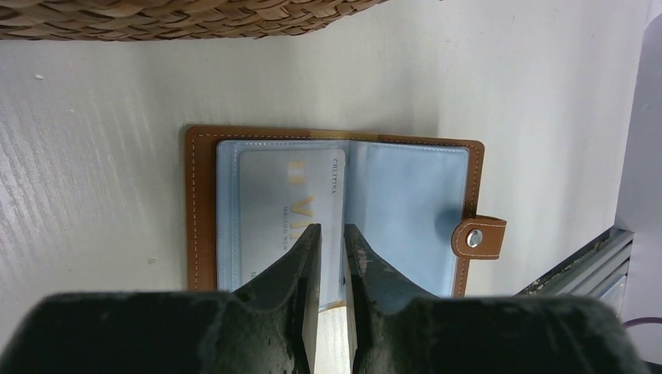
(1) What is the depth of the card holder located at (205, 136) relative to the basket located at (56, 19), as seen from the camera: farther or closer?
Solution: farther
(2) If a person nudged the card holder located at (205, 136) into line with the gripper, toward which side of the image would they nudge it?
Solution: right
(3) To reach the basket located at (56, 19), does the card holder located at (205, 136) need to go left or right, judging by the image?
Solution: left
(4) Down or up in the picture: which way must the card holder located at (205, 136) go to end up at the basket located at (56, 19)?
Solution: up
